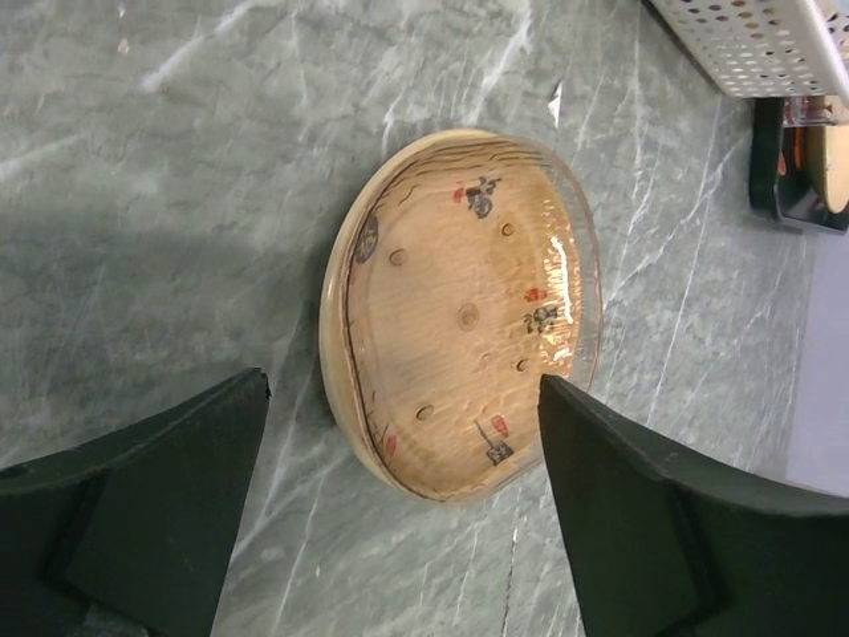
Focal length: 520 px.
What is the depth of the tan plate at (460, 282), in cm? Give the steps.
Real span ≈ 14.9 cm
Edge pixels: (460, 130), (460, 499)
Span in the image = 499 - 130 = 369 px
Depth = focal length × real span / span in the image = 520 × 14.9 / 369 = 21.0 cm
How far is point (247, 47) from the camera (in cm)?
16.1
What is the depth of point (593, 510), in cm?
9.9
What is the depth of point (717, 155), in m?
0.417
